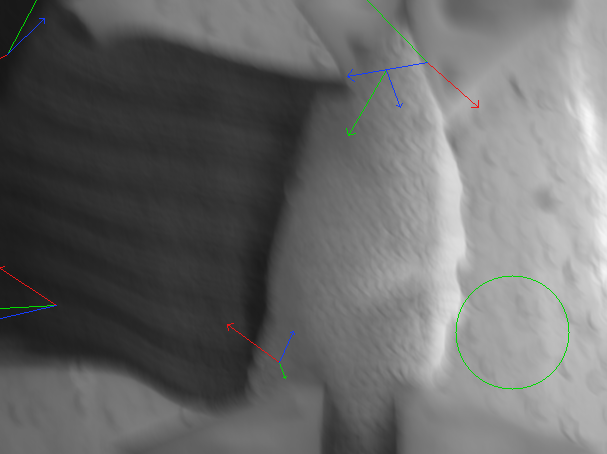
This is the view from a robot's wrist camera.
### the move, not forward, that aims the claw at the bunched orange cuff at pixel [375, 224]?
Right 0.002 m / up 0.033 m

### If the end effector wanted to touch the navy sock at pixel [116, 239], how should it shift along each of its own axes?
Left 0.055 m / up 0.012 m / forward 0.036 m

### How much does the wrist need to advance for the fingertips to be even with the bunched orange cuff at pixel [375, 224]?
About 0.007 m

